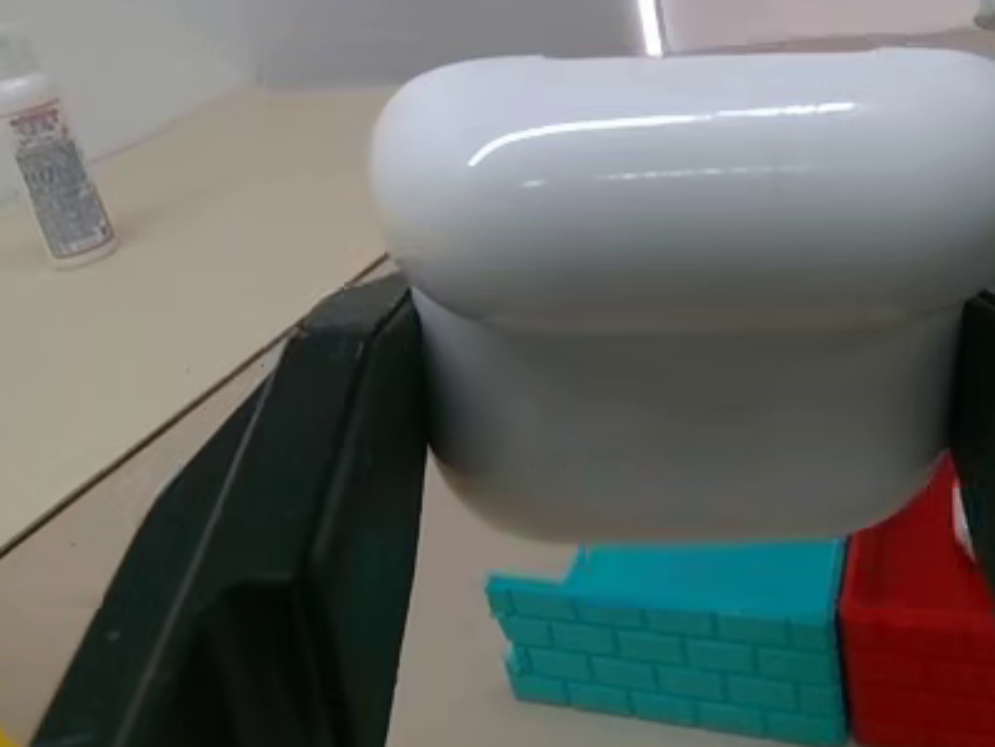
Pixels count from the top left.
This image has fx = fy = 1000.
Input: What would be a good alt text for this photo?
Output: A gripper holds a glossy white case above a table with brick-patterned blocks on it.
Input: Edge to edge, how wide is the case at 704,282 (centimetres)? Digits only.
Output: 4.7
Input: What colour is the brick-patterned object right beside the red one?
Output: It is turquoise.
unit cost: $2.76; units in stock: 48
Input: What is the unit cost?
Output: The unit cost is $2.76.
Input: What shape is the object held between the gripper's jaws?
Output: It is a rounded rectangle with smooth, curved corners.
